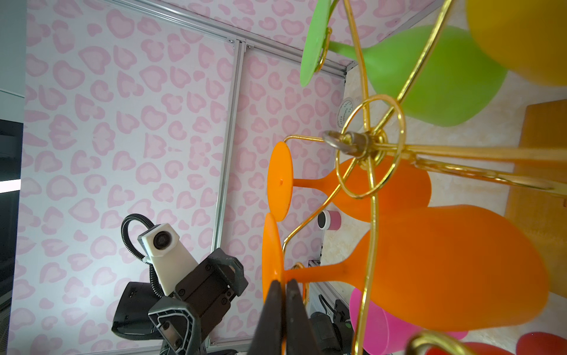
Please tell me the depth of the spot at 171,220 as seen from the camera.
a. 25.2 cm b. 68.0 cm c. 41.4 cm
b
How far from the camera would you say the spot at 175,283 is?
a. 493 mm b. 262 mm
b
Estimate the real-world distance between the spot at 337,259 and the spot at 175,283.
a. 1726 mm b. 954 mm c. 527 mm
c
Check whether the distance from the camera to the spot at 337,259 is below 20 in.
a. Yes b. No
b
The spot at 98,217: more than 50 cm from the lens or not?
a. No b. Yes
b
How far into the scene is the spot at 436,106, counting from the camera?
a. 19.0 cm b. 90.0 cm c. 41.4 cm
a
